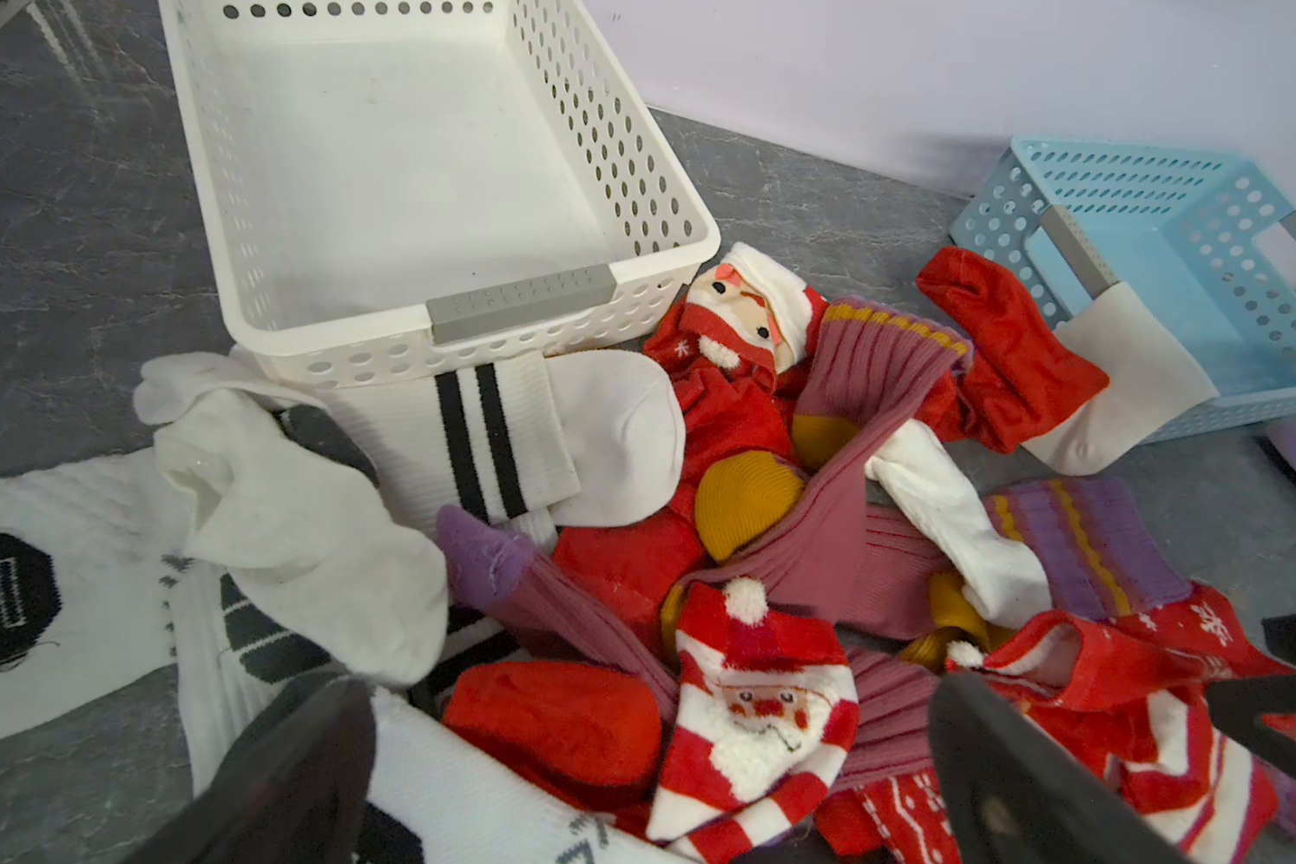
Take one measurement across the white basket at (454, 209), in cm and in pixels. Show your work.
True size ≈ 21.1 cm
Opposite edges: (188, 147), (621, 68)
Apparent size = √((621 − 188)² + (147 − 68)²) = 440 px
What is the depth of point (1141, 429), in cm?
33.3
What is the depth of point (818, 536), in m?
0.281
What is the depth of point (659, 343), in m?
0.332
